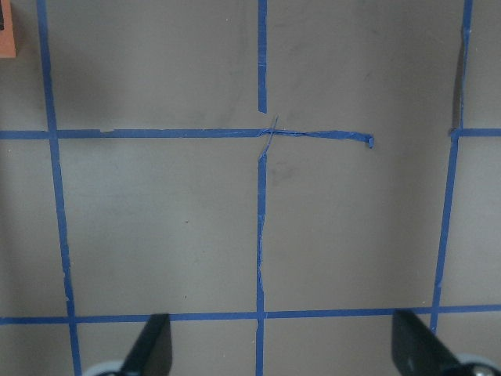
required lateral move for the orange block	left
